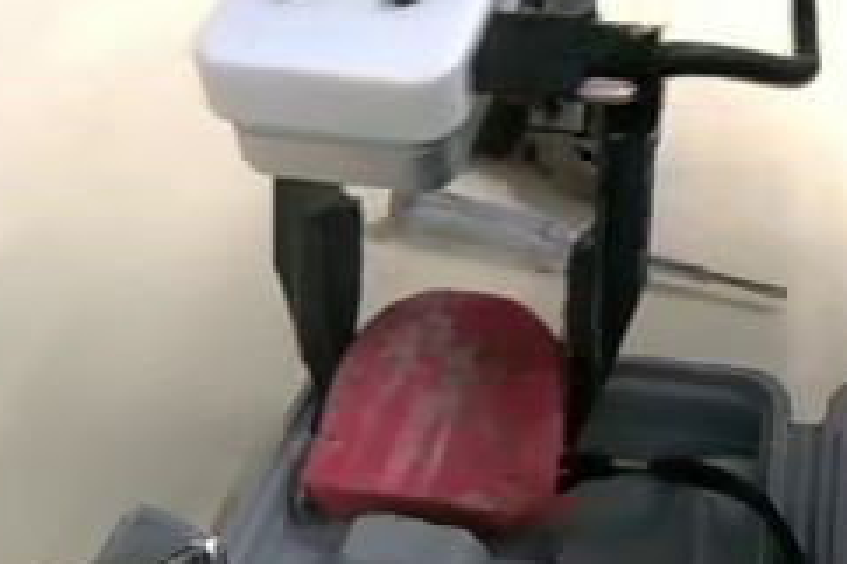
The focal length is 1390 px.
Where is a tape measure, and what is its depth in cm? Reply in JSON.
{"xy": [435, 401], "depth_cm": 31.8}
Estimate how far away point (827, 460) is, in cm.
31.2
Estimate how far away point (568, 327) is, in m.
0.319
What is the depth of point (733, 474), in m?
0.302
